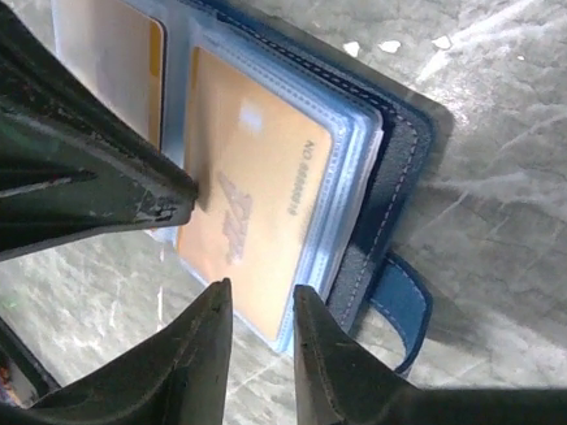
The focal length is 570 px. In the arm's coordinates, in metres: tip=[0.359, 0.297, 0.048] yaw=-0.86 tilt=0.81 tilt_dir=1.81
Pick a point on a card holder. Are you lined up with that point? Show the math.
Card holder: pixel (273, 73)
Going straight down, the gripper lands at: (311, 262)
Gap right in the picture ≈ -0.015 m
Gap up in the picture ≈ 0.051 m
Picture right, in the arm's axes = (cos(yaw), sin(yaw)) = (cos(-0.86), sin(-0.86)) = (0.652, -0.758)
Picture up, in the arm's axes = (-sin(yaw), cos(yaw)) = (0.758, 0.652)
Move = gap right * picture right + gap up * picture up = -0.015 * (0.652, -0.758) + 0.051 * (0.758, 0.652) = (0.029, 0.045) m
Goal = tip + move = (0.359, 0.297) + (0.029, 0.045) = (0.388, 0.342) m
Length of the move = sqrt(0.029^2 + 0.045^2) = 0.054 m
Lined up (within 0.02 m)? 0.054 >= 0.02, so no
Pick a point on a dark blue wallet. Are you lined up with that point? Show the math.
Dark blue wallet: pixel (376, 281)
Going straight down, the gripper lands at: (311, 262)
Gap right in the picture ≈ 0.016 m
Gap up in the picture ≈ -0.004 m
Picture right, in the arm's axes = (cos(yaw), sin(yaw)) = (cos(-0.86), sin(-0.86)) = (0.652, -0.758)
Picture up, in the arm's axes = (-sin(yaw), cos(yaw)) = (0.758, 0.652)
Move = gap right * picture right + gap up * picture up = 0.016 * (0.652, -0.758) + (-0.004) * (0.758, 0.652) = (0.007, -0.015) m
Goal = tip + move = (0.359, 0.297) + (0.007, -0.015) = (0.366, 0.282) m
Length of the move = sqrt(0.007^2 + (-0.015)^2) = 0.017 m
Lined up (within 0.02 m)? 0.017 < 0.02, so yes
